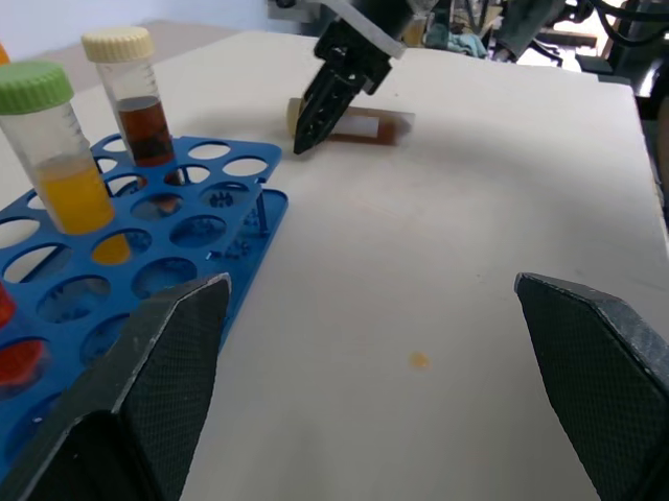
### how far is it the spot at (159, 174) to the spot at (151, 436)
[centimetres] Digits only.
21.8

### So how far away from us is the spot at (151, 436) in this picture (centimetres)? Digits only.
6.1

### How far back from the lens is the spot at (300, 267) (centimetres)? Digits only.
24.7

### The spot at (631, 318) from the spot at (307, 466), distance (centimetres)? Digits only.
13.0

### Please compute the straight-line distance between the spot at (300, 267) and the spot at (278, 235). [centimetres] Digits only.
3.5

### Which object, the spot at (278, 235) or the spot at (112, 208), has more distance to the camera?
spot at (278, 235)

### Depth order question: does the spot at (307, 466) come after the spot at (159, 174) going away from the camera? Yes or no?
No.

